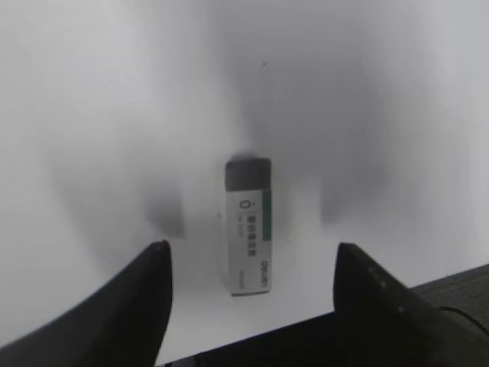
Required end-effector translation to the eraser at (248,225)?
It needs 0.1 centimeters left, 1.1 centimeters up and 1.6 centimeters forward.

